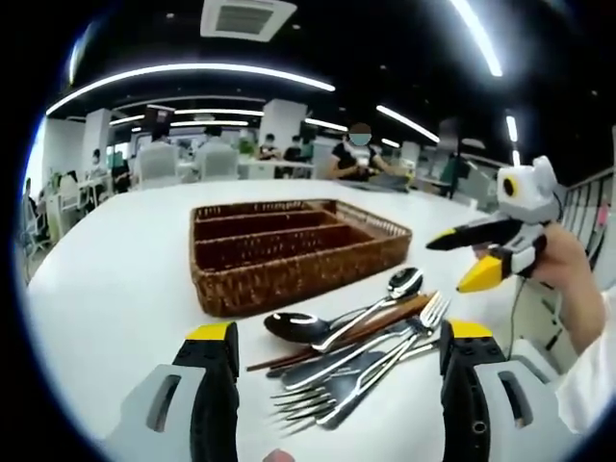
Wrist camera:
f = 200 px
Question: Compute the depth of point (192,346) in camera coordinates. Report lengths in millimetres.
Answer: I'd estimate 73 millimetres.

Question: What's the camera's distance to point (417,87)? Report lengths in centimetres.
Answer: 244.9 centimetres, roughly.

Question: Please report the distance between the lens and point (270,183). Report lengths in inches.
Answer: It's about 37.9 inches away.

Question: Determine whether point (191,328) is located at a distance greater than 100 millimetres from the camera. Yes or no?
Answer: Yes.

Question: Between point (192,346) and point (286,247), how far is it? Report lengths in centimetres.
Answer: approx 24.0 centimetres

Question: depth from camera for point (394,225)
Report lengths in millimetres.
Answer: I'd say 375 millimetres.

